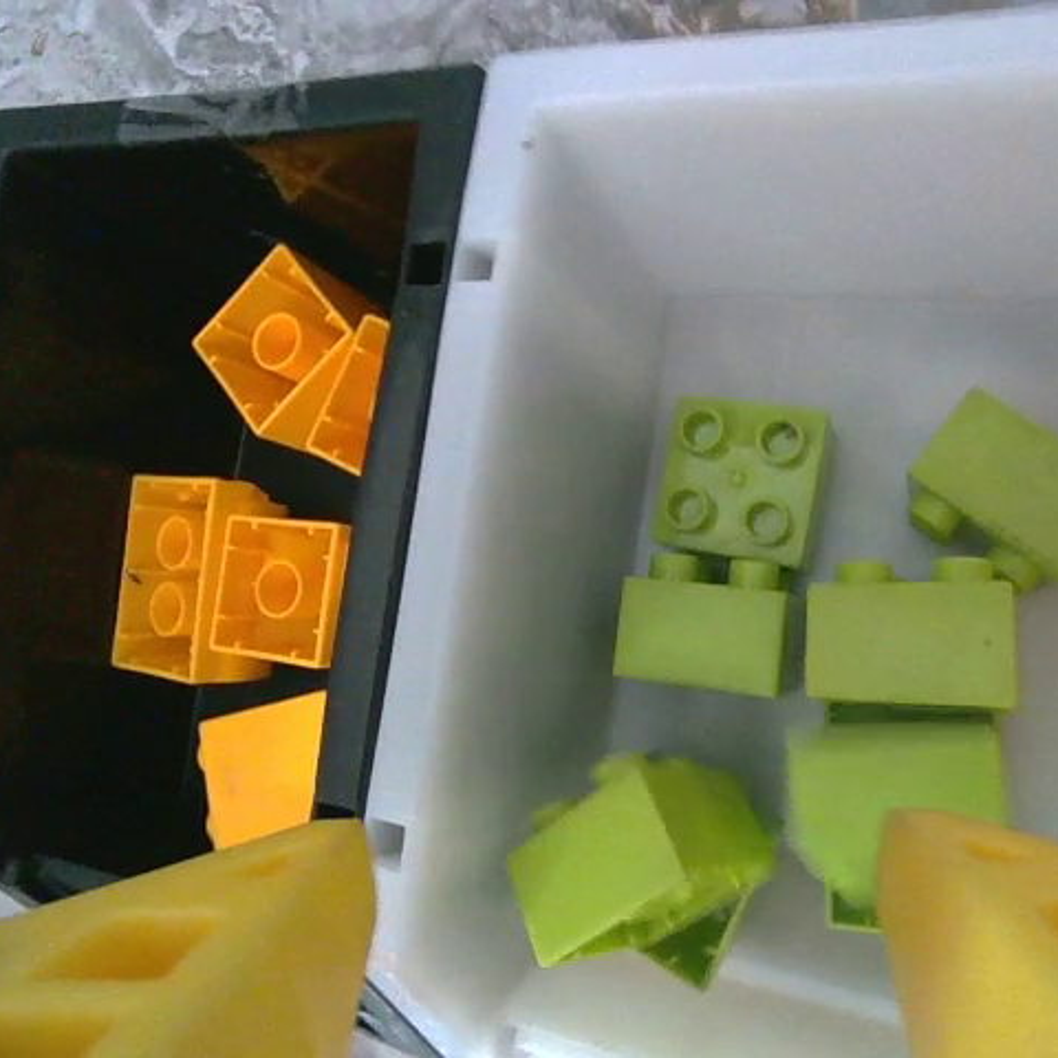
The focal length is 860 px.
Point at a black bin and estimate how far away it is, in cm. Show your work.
Pixel: (115, 219)
Edges: (99, 870), (224, 96)
Size in the image = √((224 − 99)² + (870 − 96)²) = 784 px
Real size ≈ 16.8 cm
Depth = focal length × real size ÷ size in the image = 860 × 16.8 ÷ 784 = 18.4 cm
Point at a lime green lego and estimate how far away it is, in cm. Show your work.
Pixel: (997, 472)
Edges: (988, 537), (1052, 434)
Size in the image = √((1052 − 988)² + (537 − 434)²) = 121 px
Real size ≈ 2.0 cm
Depth = focal length × real size ÷ size in the image = 860 × 2.0 ÷ 121 = 14.2 cm
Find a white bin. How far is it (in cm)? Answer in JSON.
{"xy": [1056, 208], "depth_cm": 13.6}
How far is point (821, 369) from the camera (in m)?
0.190
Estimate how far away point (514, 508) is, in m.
0.142
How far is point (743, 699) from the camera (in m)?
0.186
